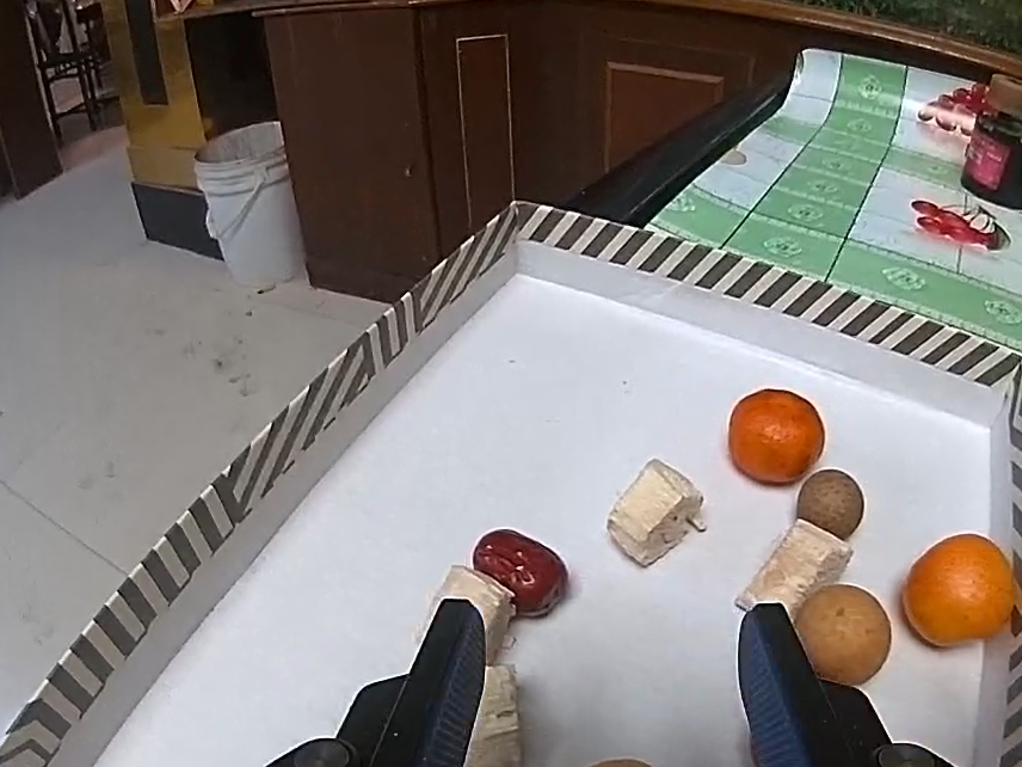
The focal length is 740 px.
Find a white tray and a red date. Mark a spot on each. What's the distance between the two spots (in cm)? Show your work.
White tray: at (738, 338), depth ≈ 29.7 cm
Red date: at (519, 571), depth ≈ 19.5 cm
Offset across the image ≈ 11.0 cm
Depth offset = 29.7 - 19.5 = 10.2 cm
Total distance = √(offset across the image² + depth offset²) = √(11.0² + 10.2²) = 15.0 cm
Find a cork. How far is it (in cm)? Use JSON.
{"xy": [1010, 94], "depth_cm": 41.2}
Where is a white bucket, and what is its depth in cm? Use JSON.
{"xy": [248, 201], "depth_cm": 157.0}
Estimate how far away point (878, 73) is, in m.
0.548
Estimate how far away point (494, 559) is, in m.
0.197
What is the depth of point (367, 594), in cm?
20.3
